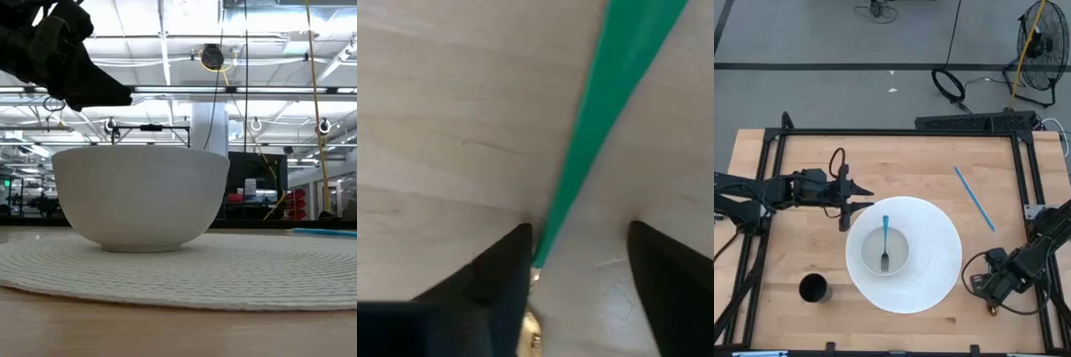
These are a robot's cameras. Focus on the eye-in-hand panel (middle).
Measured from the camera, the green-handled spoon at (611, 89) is 8.6 centimetres away.
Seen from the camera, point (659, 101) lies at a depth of 8.7 centimetres.
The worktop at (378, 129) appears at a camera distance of 9.7 centimetres.
